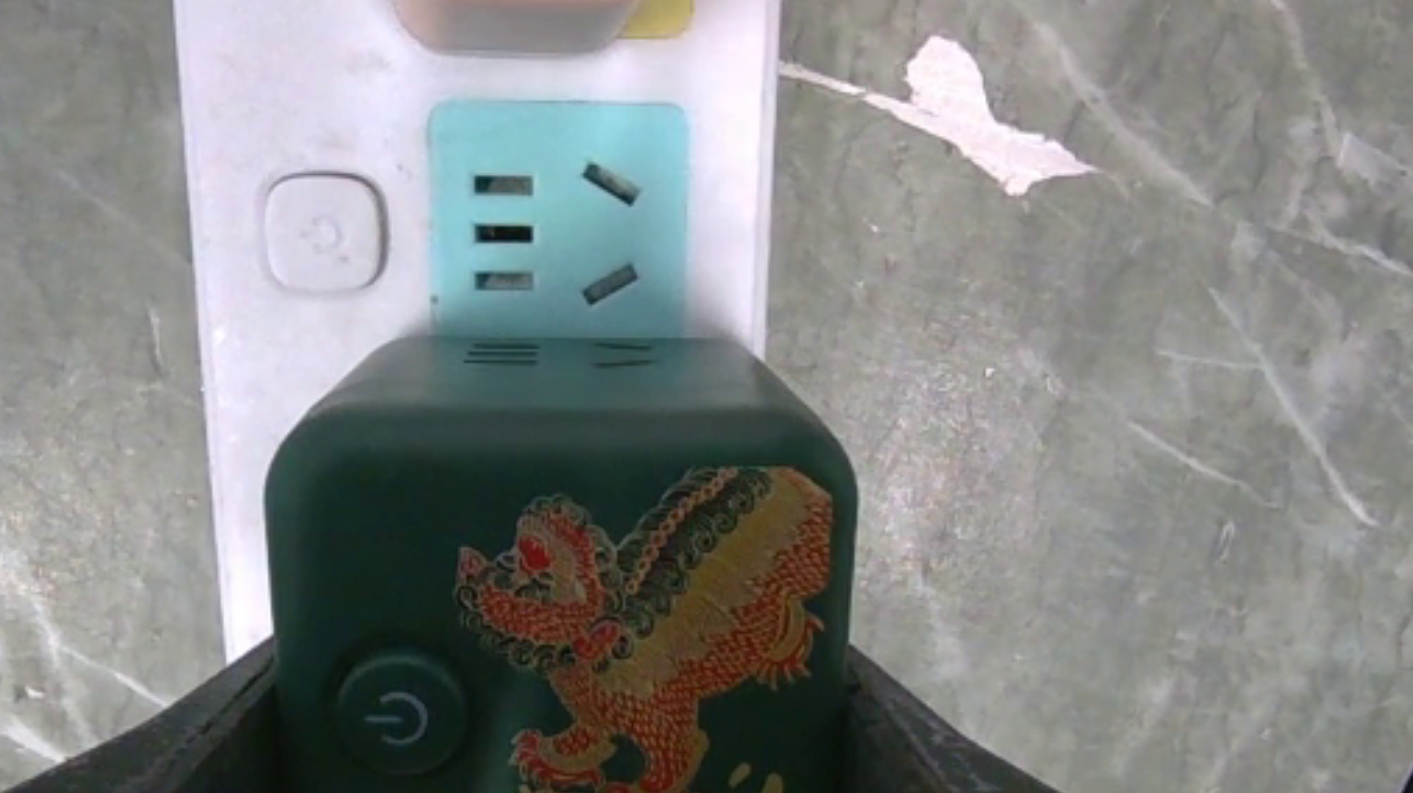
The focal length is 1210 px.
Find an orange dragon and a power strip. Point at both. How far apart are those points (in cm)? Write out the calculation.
Orange dragon: pixel (666, 618), depth ≈ 11.3 cm
Power strip: pixel (319, 87), depth ≈ 15.2 cm
Gap in the image plane ≈ 7.7 cm
Depth gap = 15.2 - 11.3 = 3.9 cm
Straight-line distance = √(gap in the image plane² + depth gap²) = √(7.7² + 3.9²) = 8.6 cm
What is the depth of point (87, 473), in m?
0.199
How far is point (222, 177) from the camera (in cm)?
15.5
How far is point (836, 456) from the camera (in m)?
0.112
